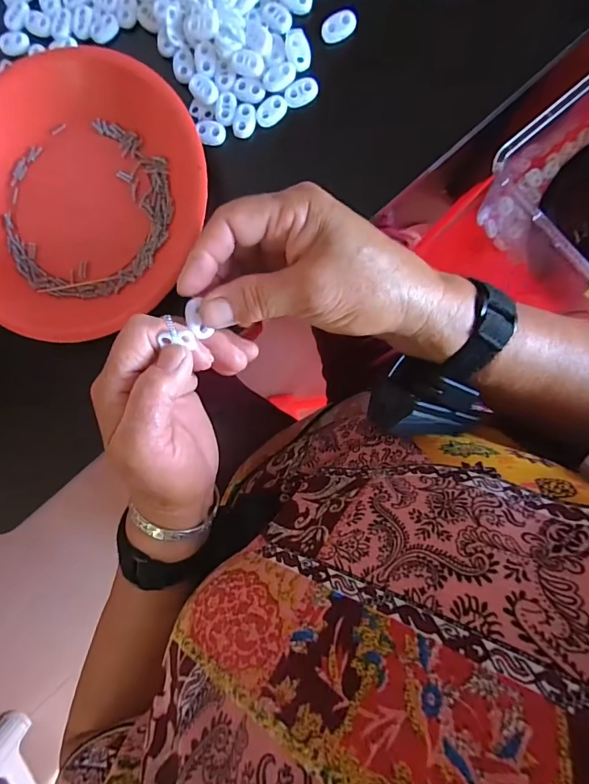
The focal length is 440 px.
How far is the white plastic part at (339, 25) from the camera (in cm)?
29.2
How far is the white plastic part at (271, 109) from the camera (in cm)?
30.1
